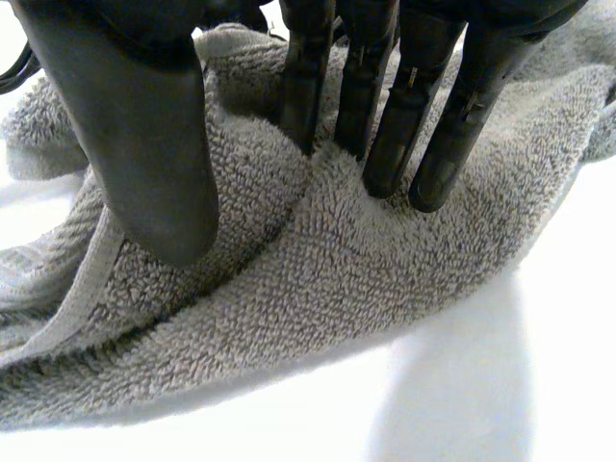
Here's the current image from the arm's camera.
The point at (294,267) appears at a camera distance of 14 cm.
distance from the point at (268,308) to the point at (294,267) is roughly 2 cm
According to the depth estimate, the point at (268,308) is 14 cm from the camera.
